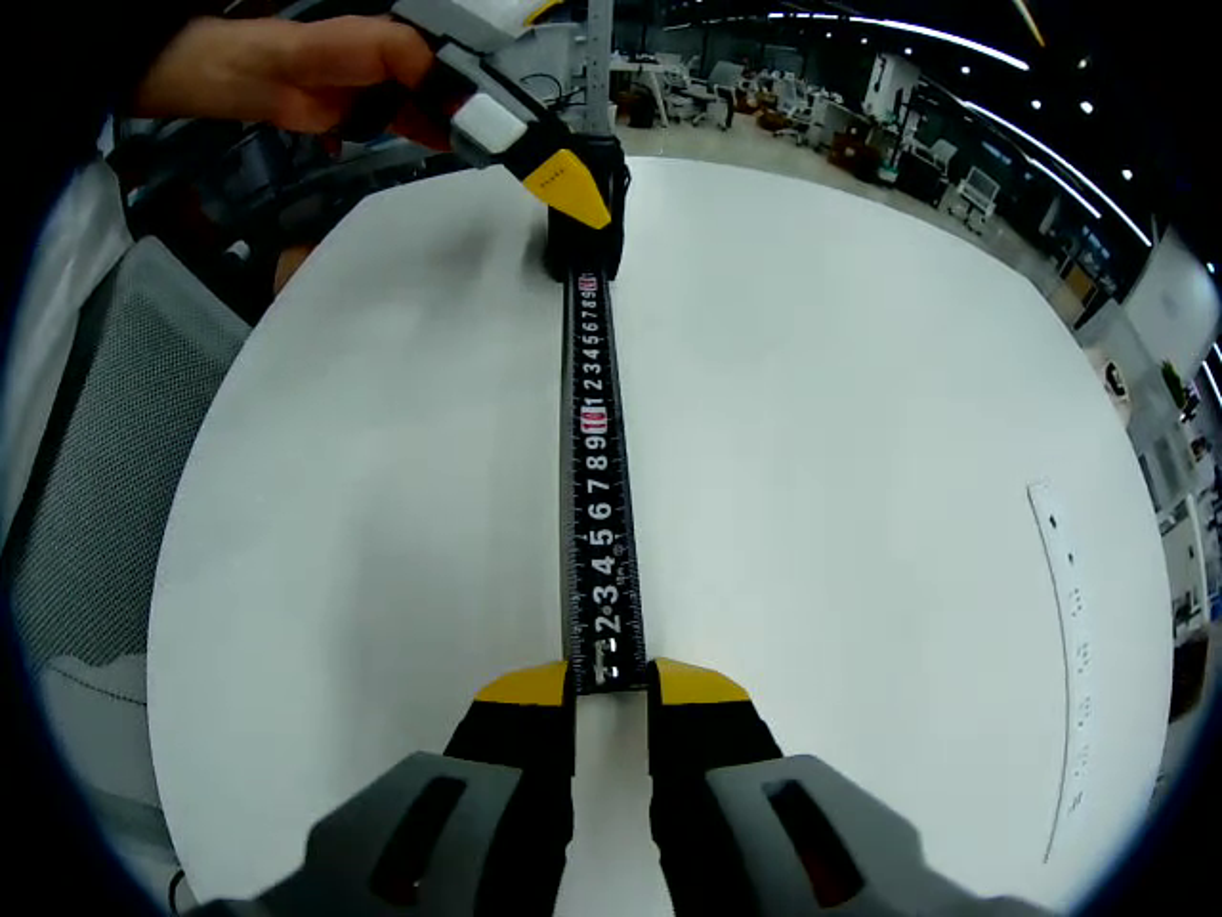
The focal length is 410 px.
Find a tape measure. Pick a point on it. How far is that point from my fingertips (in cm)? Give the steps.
Where the fingertips would meet: pixel (631, 656), depth ≈ 12.5 cm
Tape measure: pixel (604, 631), depth ≈ 11.5 cm
Forward = object depth - fingertip depth = 11.5 - 12.5 = -1.0 cm
Right of the fingertips ≈ -0.9 cm
Down from the fingertips ≈ -1.4 cm
Straight-line distance = sqrt(forward^2 + right^2 + down^2) = sqrt((-1.0)^2 + (-0.9)^2 + (-1.4)^2) = 1.9 cm
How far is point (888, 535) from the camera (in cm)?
15.5
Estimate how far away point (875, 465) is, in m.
0.174
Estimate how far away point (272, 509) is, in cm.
14.8
